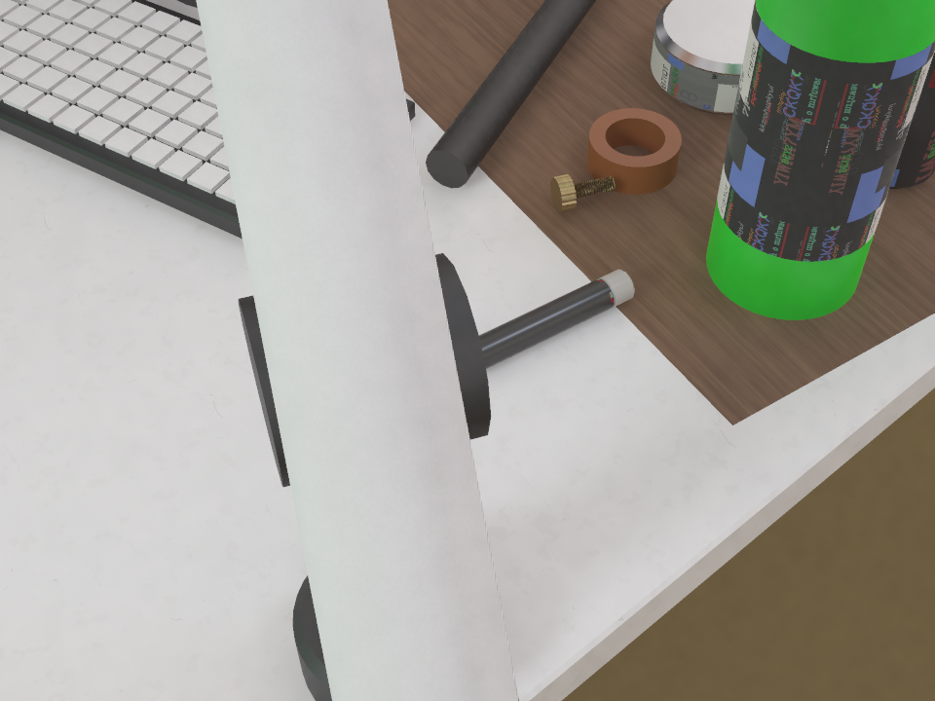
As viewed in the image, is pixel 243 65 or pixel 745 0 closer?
pixel 243 65

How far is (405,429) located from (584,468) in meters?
0.29

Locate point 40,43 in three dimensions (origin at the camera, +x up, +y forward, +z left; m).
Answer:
(0.180, 0.727, 0.251)

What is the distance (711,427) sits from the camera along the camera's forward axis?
0.56 metres

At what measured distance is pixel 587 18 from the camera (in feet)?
2.52

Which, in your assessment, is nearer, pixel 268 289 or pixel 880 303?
pixel 268 289

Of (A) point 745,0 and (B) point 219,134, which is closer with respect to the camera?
(B) point 219,134

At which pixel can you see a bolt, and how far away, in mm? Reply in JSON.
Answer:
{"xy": [572, 191], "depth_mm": 639}

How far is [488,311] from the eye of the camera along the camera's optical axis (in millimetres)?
607

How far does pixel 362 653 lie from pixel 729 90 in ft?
1.63

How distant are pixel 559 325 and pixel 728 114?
0.20 meters

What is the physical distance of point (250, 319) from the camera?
33.3 centimetres

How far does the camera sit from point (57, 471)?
0.55 metres

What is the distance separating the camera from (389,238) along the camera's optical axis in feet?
0.88

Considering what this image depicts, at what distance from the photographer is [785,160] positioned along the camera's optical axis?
0.53 m

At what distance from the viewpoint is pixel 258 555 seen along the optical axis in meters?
0.52

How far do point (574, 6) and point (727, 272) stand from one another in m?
0.23

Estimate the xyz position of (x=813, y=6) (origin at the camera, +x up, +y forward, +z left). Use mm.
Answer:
(133, 478, -134)
